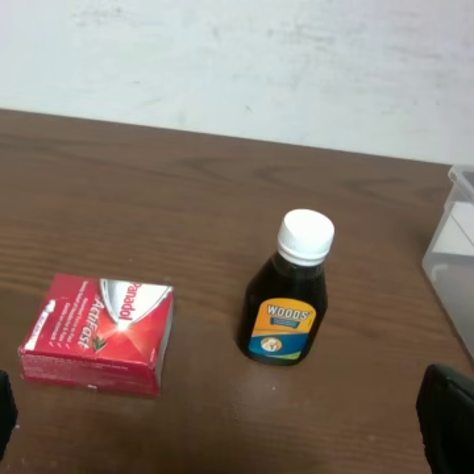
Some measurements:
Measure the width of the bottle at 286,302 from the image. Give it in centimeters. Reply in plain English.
The true width of the bottle at 286,302 is 4.7 cm.
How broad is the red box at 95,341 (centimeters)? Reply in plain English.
To fit around the red box at 95,341, the fingers should spread 8.3 cm.
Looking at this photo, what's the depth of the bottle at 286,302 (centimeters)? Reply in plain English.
Seen from the camera, the bottle at 286,302 lies at a depth of 26.2 cm.
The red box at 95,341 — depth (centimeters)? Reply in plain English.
Measured from the camera, the red box at 95,341 is 26.2 cm away.
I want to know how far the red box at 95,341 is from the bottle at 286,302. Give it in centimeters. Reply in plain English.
The real-world distance between the red box at 95,341 and the bottle at 286,302 is approximately 11.9 cm.
